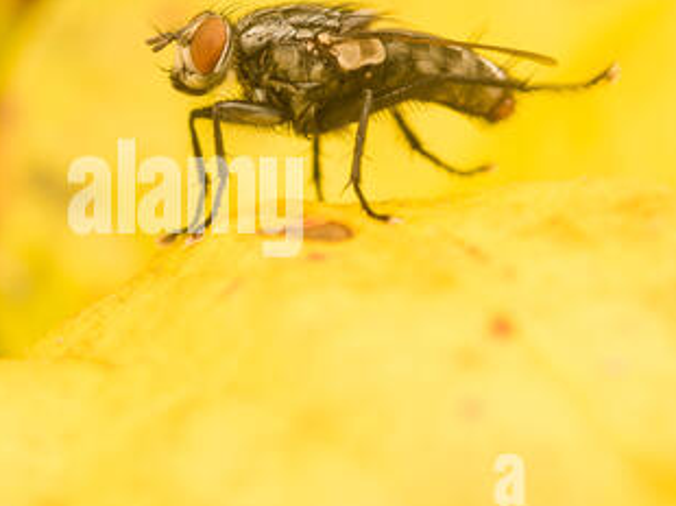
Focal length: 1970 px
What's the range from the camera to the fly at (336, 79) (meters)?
0.054 meters
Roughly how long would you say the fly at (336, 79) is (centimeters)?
1.2 centimeters
